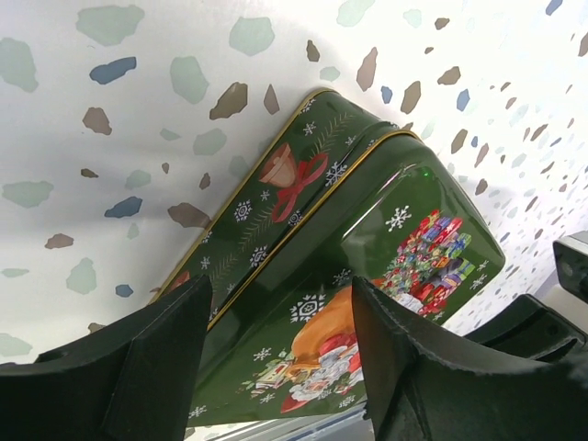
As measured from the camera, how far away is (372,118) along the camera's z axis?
0.15 m

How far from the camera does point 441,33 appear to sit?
0.19 metres

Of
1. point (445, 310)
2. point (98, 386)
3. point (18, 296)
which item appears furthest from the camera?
point (445, 310)

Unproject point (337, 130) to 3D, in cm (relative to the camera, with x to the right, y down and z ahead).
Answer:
(1.5, -3.8, 14.7)

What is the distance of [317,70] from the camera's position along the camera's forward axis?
167mm

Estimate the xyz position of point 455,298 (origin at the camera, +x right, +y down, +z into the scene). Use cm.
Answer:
(10.0, 4.8, 22.9)

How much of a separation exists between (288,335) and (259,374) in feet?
0.09

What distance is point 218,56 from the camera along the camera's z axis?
0.461ft

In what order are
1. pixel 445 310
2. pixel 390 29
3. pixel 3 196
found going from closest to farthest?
pixel 3 196, pixel 390 29, pixel 445 310

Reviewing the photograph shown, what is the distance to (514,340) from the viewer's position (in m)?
0.24

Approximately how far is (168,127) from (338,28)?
8.7 cm

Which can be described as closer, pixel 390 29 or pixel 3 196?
pixel 3 196

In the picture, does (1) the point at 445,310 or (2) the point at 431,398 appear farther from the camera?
(1) the point at 445,310

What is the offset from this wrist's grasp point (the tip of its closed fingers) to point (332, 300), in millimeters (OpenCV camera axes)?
(22, 10, 10)

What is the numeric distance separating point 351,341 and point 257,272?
0.08 m

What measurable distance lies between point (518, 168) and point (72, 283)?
1.176ft

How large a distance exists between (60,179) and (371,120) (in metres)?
0.12

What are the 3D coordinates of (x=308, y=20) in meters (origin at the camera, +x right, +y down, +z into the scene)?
(0.004, -0.086, 0.151)

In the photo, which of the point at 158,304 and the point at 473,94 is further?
the point at 473,94

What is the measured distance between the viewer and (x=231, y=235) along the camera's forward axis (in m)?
0.17

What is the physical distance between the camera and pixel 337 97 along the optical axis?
0.16m

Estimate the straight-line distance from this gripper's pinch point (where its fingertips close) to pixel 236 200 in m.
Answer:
0.05

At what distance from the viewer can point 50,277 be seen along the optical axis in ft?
0.51

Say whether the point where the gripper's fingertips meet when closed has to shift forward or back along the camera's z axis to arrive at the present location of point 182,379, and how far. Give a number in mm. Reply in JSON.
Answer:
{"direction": "back", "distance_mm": 37}

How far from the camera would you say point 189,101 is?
145 millimetres

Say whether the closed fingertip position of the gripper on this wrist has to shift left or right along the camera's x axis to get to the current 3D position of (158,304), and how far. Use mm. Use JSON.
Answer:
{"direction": "left", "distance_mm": 34}

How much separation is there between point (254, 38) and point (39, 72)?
7.7cm
